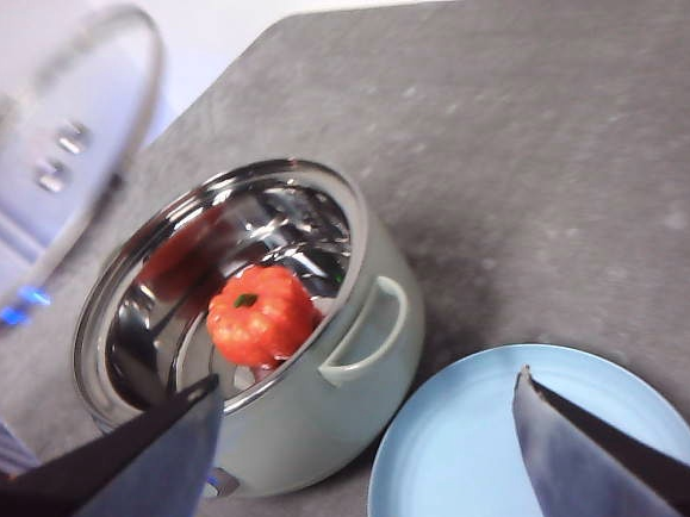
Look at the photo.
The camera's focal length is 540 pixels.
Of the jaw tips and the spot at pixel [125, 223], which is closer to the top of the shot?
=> the spot at pixel [125, 223]
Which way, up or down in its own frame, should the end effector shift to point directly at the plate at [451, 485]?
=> down
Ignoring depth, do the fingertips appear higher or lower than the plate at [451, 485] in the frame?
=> higher
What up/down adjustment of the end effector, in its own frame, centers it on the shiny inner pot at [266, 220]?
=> down by 1.7 inches
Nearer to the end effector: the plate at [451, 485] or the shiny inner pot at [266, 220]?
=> plate
